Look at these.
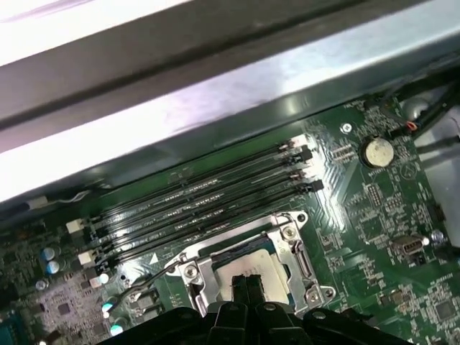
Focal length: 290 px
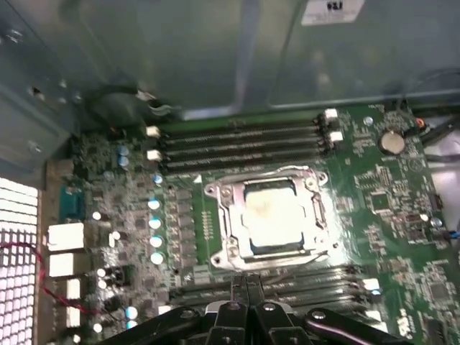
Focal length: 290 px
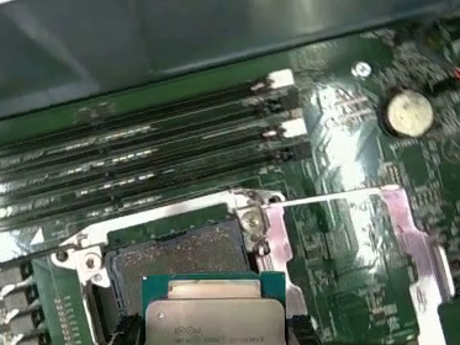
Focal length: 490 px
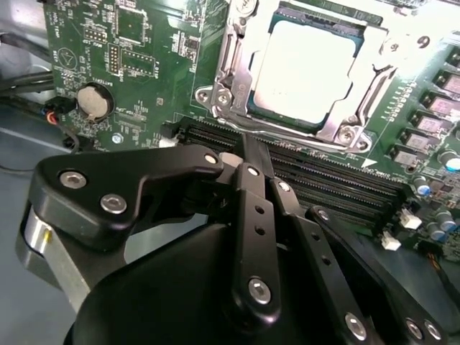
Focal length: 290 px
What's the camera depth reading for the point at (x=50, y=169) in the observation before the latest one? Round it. About 20 cm.
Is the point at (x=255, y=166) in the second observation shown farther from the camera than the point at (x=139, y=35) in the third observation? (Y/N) Y.
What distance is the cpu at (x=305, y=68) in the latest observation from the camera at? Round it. About 14 cm.
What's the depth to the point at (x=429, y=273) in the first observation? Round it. About 20 cm.
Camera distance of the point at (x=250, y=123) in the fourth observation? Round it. About 16 cm.
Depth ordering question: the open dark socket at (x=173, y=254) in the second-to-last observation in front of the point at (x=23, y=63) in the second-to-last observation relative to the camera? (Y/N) N.
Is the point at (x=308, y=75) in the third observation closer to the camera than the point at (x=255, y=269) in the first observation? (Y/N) N.
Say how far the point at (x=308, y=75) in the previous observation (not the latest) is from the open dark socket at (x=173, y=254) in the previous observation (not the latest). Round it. About 10 cm.
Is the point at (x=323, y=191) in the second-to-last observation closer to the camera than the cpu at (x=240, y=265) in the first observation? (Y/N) N.
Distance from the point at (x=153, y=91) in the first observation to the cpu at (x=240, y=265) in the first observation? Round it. About 16 cm.
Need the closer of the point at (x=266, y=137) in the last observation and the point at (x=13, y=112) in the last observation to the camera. The point at (x=266, y=137) in the last observation.
